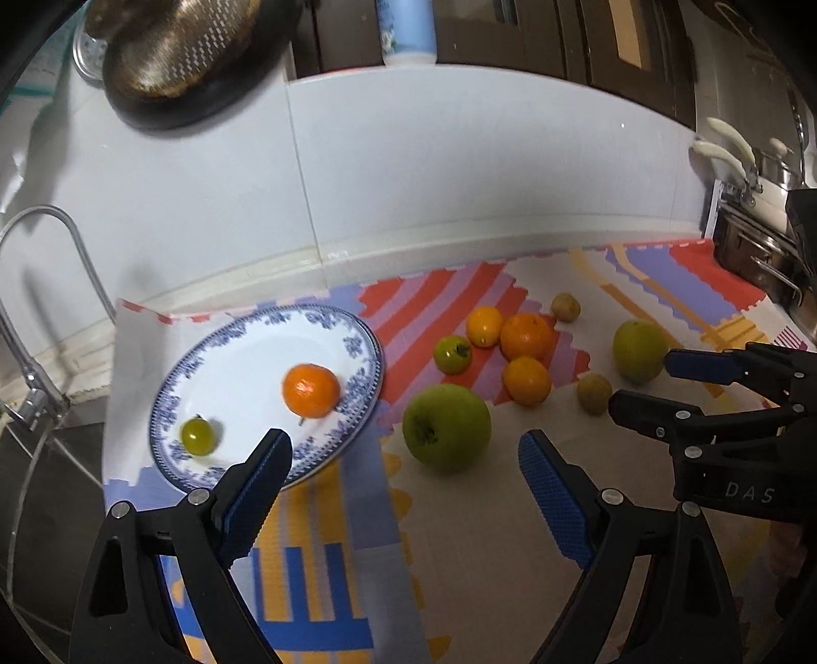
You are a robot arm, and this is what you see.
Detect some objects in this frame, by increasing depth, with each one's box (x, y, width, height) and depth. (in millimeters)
- green apple: [402, 384, 90, 88]; 158 mm
- green apple: [612, 319, 57, 66]; 187 mm
- small green tomato: [181, 415, 36, 41]; 187 mm
- orange tangerine: [502, 356, 50, 51]; 198 mm
- orange tangerine: [282, 364, 59, 55]; 199 mm
- orange tangerine: [500, 313, 55, 48]; 223 mm
- orange tangerine: [466, 306, 37, 42]; 247 mm
- blue and white plate: [149, 304, 234, 187]; 259 mm

